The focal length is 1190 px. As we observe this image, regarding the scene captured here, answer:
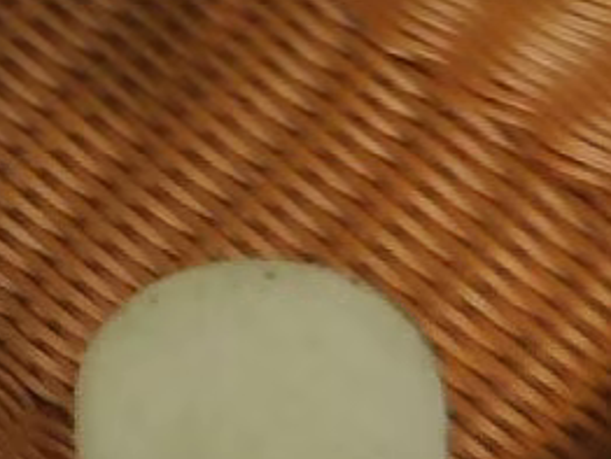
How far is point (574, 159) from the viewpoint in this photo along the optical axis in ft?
0.816

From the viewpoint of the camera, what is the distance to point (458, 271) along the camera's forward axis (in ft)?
0.828

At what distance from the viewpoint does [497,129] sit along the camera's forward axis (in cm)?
25.4

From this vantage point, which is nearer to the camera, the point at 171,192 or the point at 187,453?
the point at 187,453

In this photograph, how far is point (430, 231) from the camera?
0.253 m

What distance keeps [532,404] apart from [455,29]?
0.259 ft

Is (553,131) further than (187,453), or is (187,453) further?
(553,131)

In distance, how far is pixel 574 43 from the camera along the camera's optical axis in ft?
0.741

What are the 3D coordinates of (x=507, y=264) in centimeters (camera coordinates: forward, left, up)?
(25.3, -4.2, -0.7)

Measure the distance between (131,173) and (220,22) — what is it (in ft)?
0.124

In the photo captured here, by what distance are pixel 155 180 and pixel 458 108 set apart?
66 millimetres

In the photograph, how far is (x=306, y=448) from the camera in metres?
0.079

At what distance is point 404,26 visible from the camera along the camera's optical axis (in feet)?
0.816

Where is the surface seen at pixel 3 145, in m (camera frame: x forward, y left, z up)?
(0.253, 0.065, 0.018)

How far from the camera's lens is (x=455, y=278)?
0.253 meters

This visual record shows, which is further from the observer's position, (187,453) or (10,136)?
(10,136)

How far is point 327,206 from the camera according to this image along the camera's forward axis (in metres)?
0.253

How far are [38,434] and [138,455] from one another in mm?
171

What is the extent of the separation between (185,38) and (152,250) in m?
0.046

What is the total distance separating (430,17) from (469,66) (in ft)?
0.043

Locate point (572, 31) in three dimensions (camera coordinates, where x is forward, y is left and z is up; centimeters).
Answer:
(22.4, -4.9, 3.6)
